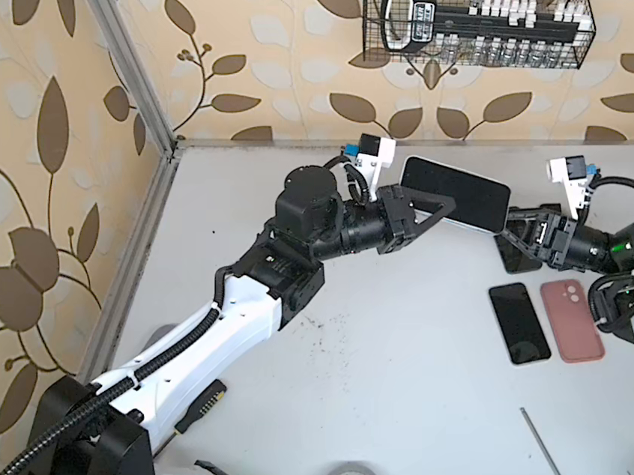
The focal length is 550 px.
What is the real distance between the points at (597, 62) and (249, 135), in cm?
76.1
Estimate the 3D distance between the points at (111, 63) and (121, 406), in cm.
83.3
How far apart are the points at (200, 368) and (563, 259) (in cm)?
44.1
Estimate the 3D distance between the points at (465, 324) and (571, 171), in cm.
35.5
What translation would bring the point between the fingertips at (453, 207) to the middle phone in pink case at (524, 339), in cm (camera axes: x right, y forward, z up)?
14.3, 22.6, -22.5
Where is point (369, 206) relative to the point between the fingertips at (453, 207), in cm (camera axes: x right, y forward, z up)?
-10.7, -4.0, 0.2
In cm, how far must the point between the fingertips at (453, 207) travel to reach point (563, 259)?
15.1
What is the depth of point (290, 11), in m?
1.015
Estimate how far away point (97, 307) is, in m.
1.015
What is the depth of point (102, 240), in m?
1.021
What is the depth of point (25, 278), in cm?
81.3
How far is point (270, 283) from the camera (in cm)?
57.4
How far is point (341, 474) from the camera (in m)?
0.769
